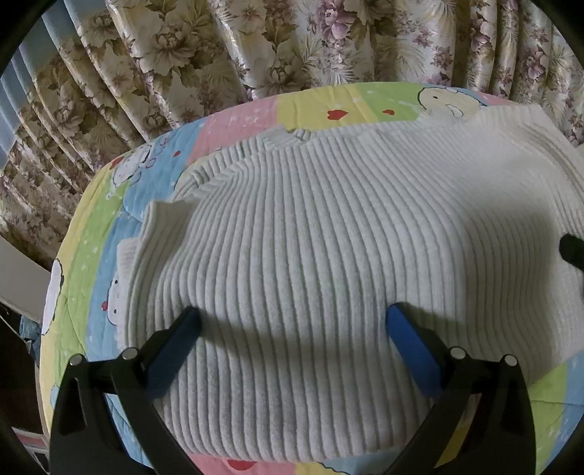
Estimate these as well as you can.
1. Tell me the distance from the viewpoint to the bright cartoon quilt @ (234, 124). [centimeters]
26.5
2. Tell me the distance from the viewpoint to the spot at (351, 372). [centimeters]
8.7
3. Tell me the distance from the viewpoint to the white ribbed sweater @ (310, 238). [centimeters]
11.6
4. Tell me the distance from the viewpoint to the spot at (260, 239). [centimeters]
12.1
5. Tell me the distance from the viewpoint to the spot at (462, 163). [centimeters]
14.3
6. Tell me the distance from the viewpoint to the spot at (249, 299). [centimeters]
10.2
